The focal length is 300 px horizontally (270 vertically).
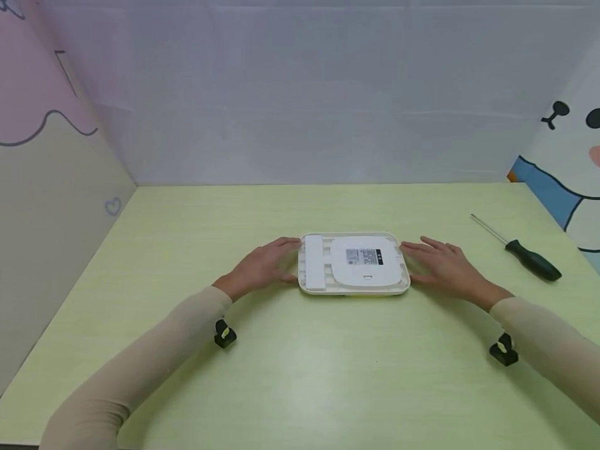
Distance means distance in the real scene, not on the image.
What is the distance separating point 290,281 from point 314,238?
123 mm

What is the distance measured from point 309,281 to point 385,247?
6.66 inches

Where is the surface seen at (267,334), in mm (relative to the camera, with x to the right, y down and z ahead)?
(-52, 195, 479)

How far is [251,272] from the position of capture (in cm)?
47.6

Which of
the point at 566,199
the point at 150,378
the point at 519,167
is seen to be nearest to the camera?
the point at 150,378

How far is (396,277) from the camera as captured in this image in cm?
53.5

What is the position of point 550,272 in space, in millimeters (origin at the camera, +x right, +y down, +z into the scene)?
(440, 93, 533)

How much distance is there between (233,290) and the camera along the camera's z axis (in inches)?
17.64

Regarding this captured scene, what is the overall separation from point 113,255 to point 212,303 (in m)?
0.33

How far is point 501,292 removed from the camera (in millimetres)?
447

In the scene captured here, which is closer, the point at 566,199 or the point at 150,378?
the point at 150,378

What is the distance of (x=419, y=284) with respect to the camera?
527mm

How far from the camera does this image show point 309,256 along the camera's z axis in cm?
57.1

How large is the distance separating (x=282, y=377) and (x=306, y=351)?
54mm

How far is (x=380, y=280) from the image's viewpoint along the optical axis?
53.1 cm

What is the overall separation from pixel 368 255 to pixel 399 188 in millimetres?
224

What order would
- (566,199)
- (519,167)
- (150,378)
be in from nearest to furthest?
1. (150,378)
2. (566,199)
3. (519,167)

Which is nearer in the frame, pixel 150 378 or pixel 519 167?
pixel 150 378

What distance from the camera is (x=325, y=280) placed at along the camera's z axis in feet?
1.76

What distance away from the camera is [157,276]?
595 mm

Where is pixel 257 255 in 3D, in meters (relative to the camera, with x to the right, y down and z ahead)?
(-0.074, 0.059, 0.520)

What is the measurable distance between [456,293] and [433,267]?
58 mm
